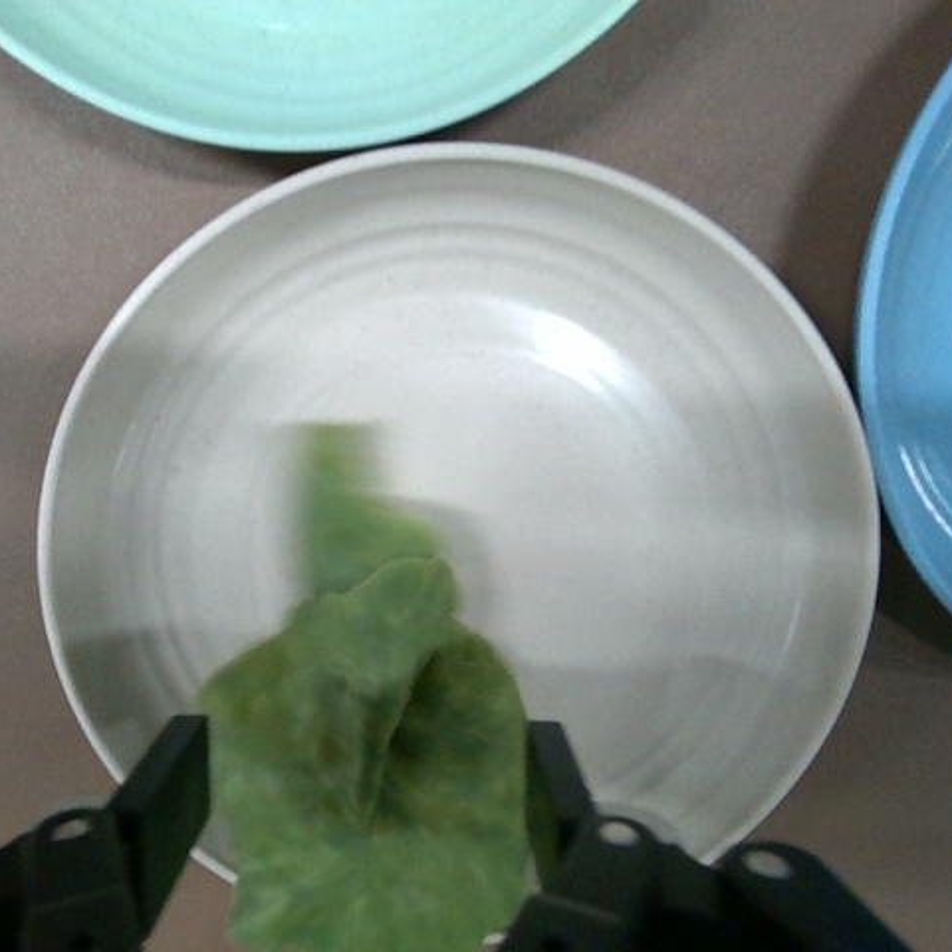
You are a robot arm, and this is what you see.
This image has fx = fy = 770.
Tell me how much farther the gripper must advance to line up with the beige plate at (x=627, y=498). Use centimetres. ~3.3 cm
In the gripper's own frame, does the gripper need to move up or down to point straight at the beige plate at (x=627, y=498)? up
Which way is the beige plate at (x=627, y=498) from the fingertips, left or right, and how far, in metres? right 0.063 m
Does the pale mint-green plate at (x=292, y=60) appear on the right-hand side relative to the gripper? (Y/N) N
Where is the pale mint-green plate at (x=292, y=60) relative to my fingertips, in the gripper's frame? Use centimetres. left 1.7 cm, up 15.5 cm and forward 1.7 cm
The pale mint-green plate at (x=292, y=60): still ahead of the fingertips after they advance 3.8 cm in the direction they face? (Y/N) N
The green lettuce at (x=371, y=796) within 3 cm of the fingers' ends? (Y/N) Y
